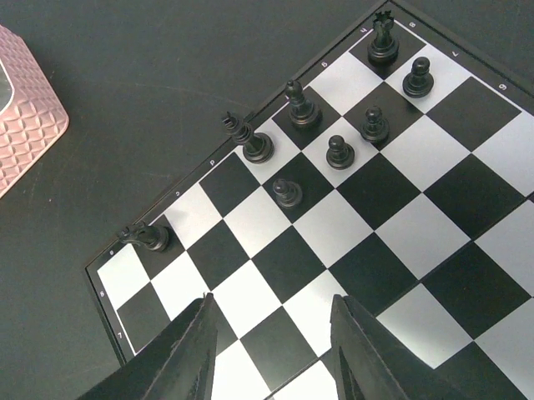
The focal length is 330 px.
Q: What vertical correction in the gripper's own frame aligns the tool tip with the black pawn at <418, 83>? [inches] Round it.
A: Up 2 in
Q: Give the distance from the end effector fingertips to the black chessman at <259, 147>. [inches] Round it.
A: 5 in
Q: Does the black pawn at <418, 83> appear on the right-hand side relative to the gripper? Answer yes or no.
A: Yes
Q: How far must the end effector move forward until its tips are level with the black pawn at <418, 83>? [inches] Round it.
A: 4 in
